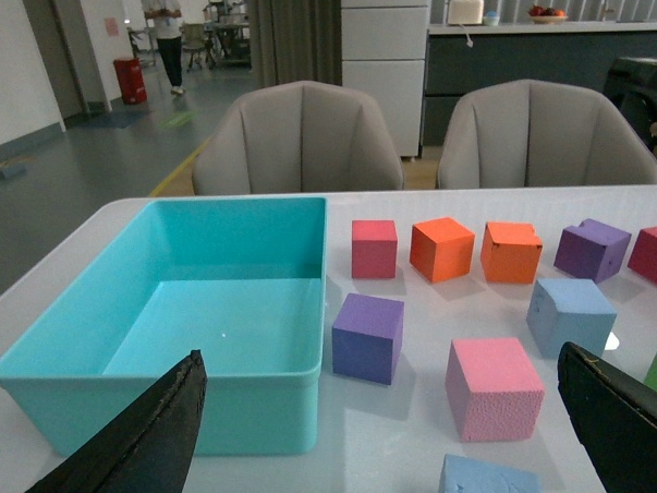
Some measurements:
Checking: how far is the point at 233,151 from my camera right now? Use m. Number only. 1.020
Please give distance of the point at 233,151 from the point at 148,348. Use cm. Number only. 63.8
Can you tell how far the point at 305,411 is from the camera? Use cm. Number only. 32.3
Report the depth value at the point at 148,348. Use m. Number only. 0.477
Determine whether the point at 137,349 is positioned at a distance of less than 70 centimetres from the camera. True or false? true
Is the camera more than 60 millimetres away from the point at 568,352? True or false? true
